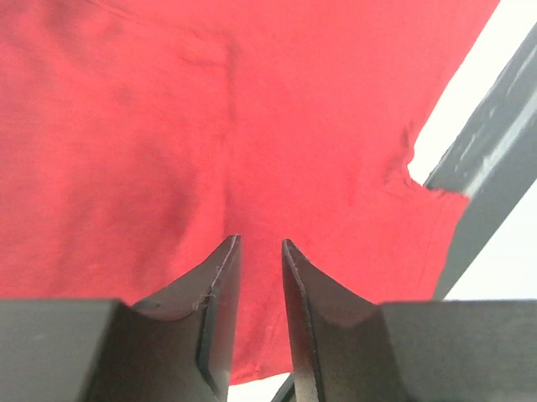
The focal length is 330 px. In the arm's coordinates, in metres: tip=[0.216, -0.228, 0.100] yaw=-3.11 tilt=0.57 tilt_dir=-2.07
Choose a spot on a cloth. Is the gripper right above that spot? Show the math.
Cloth: pixel (168, 126)
Where the gripper would land: (222, 186)
Error right in the picture ≈ -0.031 m
Error up in the picture ≈ 0.042 m
Picture right, in the arm's axes = (cos(yaw), sin(yaw)) = (cos(-3.11), sin(-3.11)) = (-1.000, -0.032)
Picture up, in the arm's axes = (-sin(yaw), cos(yaw)) = (0.032, -1.000)
Move = error right × picture right + error up × picture up = -0.031 × (-1.000, -0.032) + 0.042 × (0.032, -1.000) = (0.032, -0.041) m
Target = tip + move = (0.216, -0.228) + (0.032, -0.041) = (0.248, -0.269) m
Distance to move = √(0.032² + (-0.041)²) = 0.052 m
Lined up (within 0.02 m)? 0.052 ≥ 0.02, so no
